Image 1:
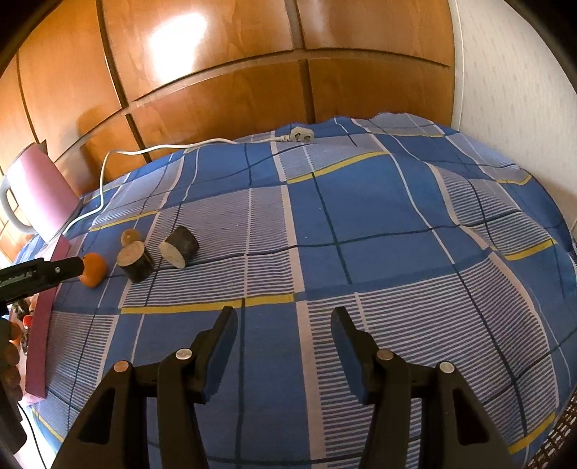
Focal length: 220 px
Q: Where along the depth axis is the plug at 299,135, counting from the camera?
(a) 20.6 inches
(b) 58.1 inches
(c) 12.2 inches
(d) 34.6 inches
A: c
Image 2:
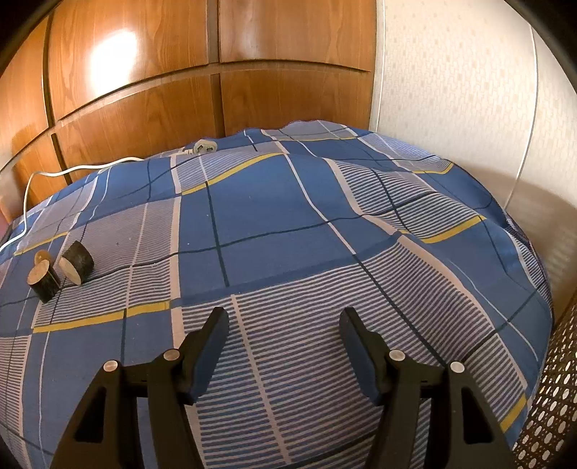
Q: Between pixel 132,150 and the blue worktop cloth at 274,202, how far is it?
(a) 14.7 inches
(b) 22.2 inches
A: a
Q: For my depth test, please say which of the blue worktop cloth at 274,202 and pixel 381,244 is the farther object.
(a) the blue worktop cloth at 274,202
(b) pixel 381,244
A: a
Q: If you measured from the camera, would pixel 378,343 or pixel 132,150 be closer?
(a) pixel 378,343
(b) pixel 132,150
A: a
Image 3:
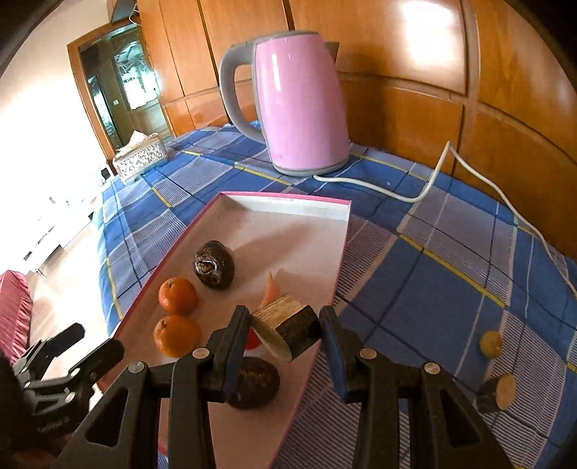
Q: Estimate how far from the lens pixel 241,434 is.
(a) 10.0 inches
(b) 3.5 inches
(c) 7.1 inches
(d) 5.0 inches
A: d
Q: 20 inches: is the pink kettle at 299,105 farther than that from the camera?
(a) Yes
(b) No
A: b
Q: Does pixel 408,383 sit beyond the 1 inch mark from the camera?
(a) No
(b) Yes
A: b
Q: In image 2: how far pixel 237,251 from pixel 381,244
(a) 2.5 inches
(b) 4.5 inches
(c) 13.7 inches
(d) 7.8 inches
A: b
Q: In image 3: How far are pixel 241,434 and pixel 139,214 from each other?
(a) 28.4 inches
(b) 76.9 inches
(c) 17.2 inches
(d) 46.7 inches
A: c
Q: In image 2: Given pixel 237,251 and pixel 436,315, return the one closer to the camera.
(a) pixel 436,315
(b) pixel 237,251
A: a
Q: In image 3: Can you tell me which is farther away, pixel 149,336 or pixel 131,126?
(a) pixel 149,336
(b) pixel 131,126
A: b
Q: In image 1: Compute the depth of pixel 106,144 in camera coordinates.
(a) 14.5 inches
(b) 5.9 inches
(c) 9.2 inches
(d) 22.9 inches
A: a
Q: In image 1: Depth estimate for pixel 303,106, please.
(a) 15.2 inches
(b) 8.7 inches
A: a
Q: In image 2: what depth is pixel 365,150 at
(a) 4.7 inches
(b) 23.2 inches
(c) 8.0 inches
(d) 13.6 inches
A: d
